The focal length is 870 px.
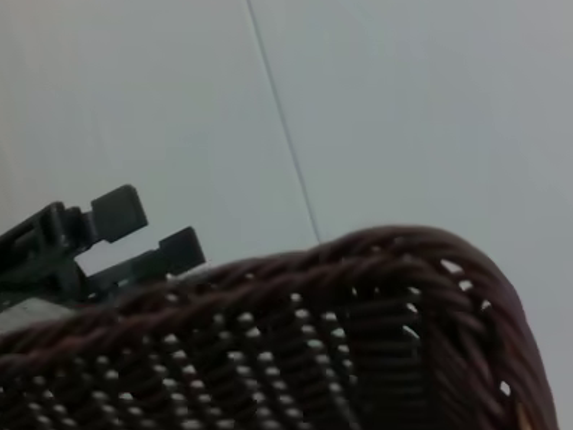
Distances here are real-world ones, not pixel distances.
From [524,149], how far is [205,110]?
273mm

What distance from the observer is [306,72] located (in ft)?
1.969

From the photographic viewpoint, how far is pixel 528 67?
0.476m

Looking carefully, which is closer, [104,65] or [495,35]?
[495,35]

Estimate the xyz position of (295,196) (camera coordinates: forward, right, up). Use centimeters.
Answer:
(64.2, 0.6, 1.3)

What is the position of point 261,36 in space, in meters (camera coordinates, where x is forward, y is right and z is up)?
(0.625, -0.018, 0.128)

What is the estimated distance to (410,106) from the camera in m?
0.540

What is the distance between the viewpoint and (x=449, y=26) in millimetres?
507

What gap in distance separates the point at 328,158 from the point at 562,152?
17.8cm

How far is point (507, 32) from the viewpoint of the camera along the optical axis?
1.577 feet

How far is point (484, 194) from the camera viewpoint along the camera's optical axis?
0.518m

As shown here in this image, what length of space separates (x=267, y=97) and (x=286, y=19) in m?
0.059

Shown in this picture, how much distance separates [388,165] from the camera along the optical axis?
56.8 cm

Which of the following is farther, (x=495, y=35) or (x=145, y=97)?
(x=145, y=97)

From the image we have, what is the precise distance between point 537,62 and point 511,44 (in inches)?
0.74

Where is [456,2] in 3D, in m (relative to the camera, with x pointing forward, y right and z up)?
(0.499, 0.098, 0.123)

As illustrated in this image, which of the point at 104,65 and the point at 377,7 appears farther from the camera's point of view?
the point at 104,65

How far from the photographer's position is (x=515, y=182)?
500 mm

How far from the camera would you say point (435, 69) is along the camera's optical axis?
0.520m

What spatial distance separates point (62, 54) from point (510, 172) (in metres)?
0.468
